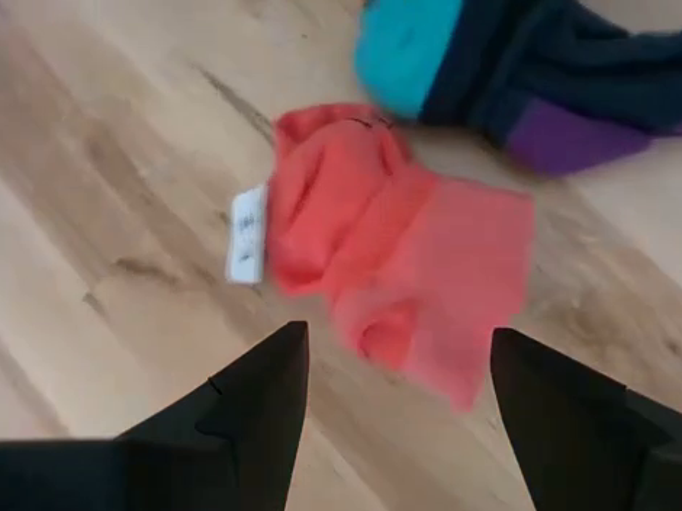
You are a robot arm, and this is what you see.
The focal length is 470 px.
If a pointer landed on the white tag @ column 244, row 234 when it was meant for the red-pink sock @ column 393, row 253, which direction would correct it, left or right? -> right
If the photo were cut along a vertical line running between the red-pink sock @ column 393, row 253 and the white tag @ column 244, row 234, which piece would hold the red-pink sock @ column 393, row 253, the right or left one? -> right
